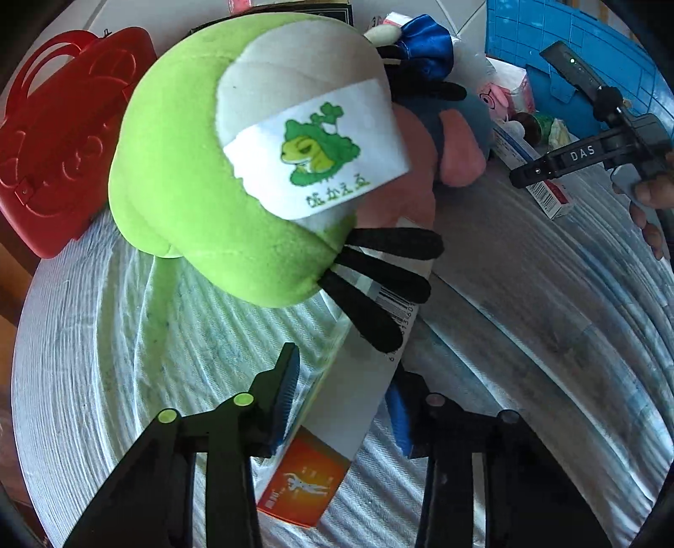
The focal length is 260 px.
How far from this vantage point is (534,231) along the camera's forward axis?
6.41 inches

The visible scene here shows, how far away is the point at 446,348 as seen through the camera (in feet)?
0.41

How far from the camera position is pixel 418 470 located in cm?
9.3

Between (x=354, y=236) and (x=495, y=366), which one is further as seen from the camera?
(x=495, y=366)

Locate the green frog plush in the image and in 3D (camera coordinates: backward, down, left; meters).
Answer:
(211, 168), at (-0.053, -0.028, 0.030)

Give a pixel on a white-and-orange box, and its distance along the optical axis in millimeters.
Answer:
(337, 412), 83 millimeters

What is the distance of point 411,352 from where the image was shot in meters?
0.12

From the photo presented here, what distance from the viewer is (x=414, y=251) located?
84 millimetres

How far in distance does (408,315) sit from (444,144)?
11.9cm

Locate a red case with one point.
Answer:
(64, 138)

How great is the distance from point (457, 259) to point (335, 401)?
4.67 inches

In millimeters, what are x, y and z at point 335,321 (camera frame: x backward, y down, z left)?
(-137, 19, 0)

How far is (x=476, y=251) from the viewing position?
0.511ft

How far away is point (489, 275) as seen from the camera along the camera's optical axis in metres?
0.14

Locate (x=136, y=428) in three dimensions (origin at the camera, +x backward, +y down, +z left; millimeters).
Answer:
(-106, 88, 123)

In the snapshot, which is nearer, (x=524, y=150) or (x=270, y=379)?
(x=270, y=379)

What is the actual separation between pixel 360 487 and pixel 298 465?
1.78 inches

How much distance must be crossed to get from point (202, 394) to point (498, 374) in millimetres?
161

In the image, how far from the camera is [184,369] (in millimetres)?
128

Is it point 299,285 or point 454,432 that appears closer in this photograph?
point 454,432
